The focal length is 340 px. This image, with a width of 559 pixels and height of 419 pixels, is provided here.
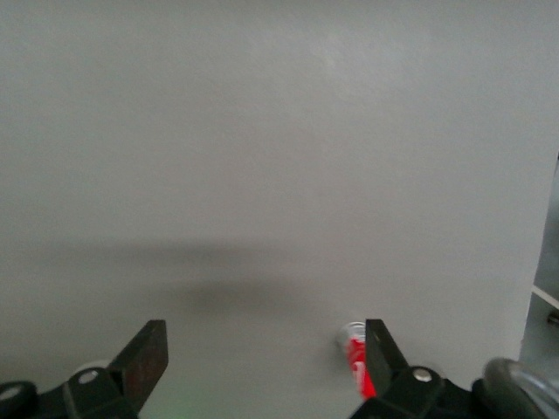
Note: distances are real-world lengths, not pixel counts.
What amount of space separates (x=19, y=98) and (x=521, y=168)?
67.3 centimetres

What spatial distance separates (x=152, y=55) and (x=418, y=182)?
0.39m

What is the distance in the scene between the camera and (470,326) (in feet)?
1.72

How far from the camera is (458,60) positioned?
440mm

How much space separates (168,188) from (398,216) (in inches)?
12.60

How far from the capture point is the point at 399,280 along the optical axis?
498 mm

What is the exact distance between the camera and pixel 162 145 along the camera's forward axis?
0.43 m

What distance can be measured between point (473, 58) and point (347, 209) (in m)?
0.26

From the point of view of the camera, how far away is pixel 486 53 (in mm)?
440

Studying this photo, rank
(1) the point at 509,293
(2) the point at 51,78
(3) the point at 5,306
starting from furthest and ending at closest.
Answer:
(1) the point at 509,293
(3) the point at 5,306
(2) the point at 51,78

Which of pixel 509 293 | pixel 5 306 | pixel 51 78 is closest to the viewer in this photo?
pixel 51 78

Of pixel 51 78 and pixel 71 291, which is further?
pixel 71 291

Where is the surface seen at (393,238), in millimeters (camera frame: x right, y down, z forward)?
(158, 41, 483)

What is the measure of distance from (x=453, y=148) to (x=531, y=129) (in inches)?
4.48

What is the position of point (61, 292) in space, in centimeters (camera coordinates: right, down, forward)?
(-30.5, 11.4, 45.8)

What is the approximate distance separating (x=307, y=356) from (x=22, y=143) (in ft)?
1.59

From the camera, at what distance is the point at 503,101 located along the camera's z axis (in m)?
0.45

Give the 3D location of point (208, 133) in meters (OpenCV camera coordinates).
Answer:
(-0.097, -0.100, 0.436)

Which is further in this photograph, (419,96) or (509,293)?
(509,293)

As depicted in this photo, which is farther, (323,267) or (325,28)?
(323,267)

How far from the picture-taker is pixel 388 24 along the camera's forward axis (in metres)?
0.43

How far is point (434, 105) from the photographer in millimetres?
449

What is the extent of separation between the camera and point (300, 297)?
1.605 feet
